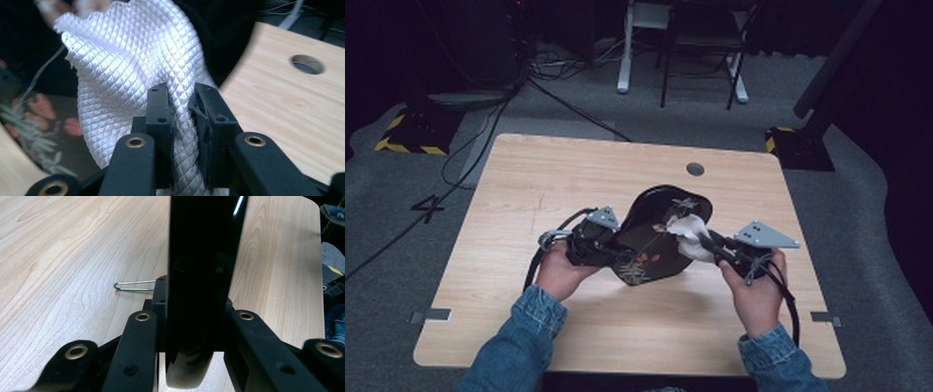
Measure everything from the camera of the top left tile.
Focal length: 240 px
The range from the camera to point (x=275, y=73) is 35.5 centimetres.
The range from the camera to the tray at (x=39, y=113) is 17.9 centimetres.
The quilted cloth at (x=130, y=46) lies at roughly 11.7 centimetres from the camera.
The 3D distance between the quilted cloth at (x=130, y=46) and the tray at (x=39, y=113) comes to 11.0 centimetres.
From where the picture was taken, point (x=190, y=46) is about 10.4 centimetres away.
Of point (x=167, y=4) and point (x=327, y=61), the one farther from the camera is point (x=327, y=61).
